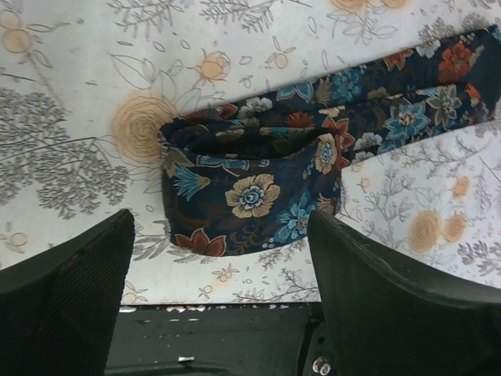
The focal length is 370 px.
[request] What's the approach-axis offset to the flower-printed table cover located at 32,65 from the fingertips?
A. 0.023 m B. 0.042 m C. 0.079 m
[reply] C.
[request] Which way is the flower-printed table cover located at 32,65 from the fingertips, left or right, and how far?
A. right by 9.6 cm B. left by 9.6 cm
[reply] B.
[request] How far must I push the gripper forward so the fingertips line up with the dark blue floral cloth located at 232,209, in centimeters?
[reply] 1.9 cm.
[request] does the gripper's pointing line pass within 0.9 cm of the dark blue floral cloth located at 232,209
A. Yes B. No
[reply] B.
